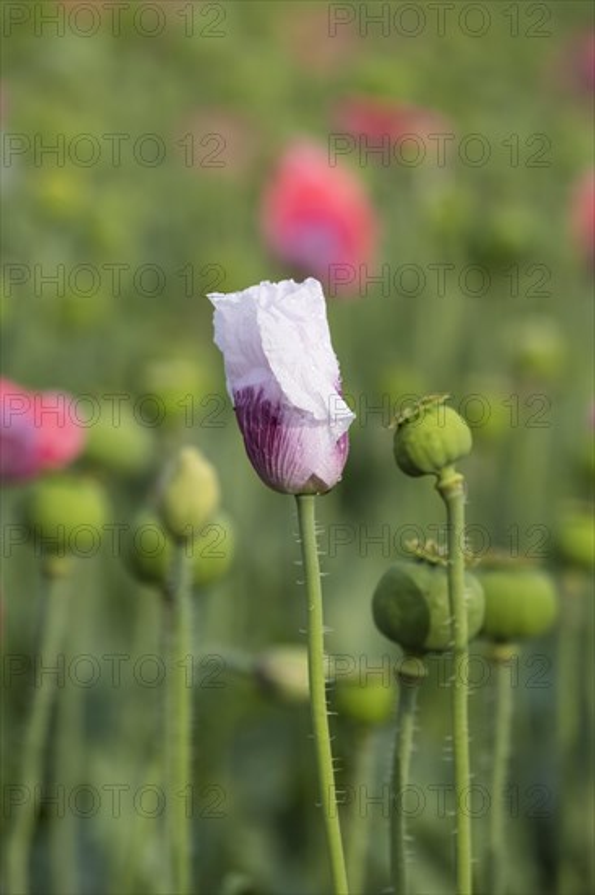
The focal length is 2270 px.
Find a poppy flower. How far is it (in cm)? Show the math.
Location: (285, 383)
Edges: (260, 283), (311, 492)
Size in the image = sqrt((311 - 260)**2 + (492 - 283)**2) = 215 px
Actual size ~ 6.0 cm
Distance = focal length * actual size / size in the image = 2270 * 6.0 / 215 = 63.3 cm
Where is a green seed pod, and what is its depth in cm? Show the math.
Location: (421, 606)
Edges: (373, 599), (482, 614)
Size in the image = sqrt((482 - 373)**2 + (614 - 599)**2) = 110 px
Actual size ~ 3.3 cm
Distance = focal length * actual size / size in the image = 2270 * 3.3 / 110 = 68.1 cm
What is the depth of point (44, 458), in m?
0.873
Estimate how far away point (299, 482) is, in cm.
63.4
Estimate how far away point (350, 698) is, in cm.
85.4
